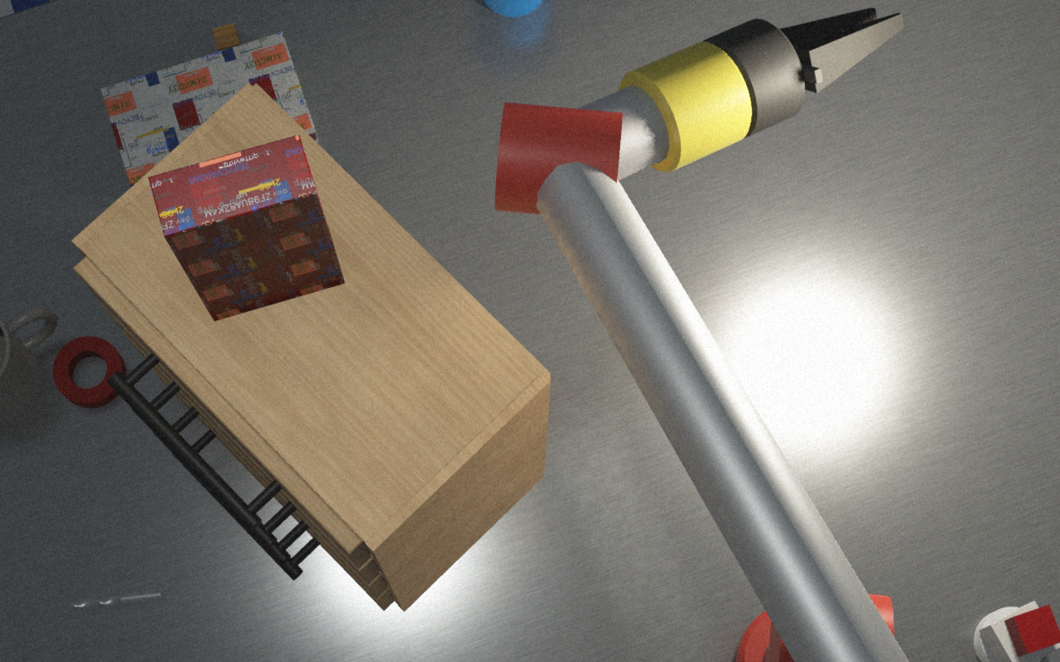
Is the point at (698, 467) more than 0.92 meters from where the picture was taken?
yes
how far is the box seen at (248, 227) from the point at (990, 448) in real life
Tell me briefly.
Looks like 0.76 meters.
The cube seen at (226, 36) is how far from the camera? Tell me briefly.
It's about 1.71 meters away.
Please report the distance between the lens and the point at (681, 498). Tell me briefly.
Somewhere near 1.63 meters.
